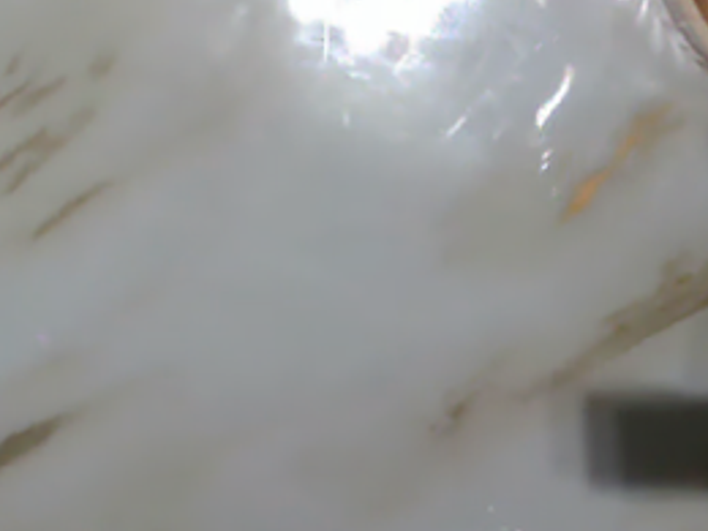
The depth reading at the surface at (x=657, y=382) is 0.34 m.
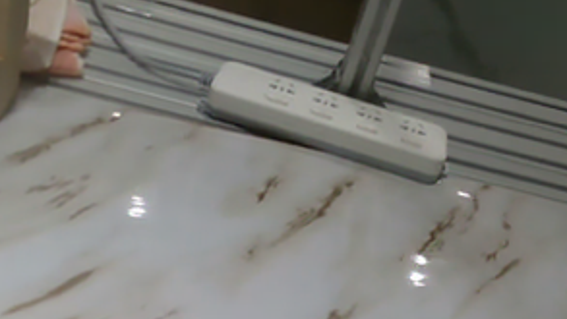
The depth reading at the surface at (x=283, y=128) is 0.78 m.
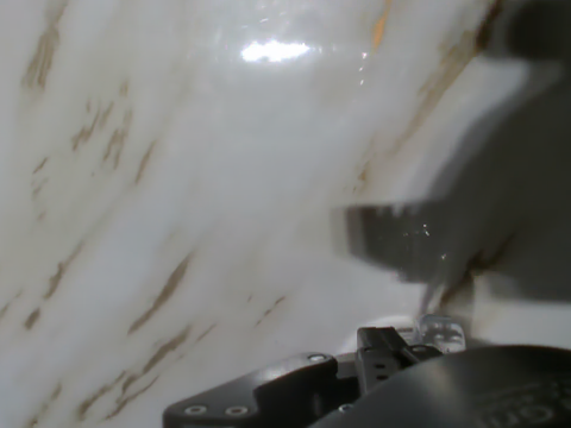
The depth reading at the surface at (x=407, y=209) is 0.29 m.
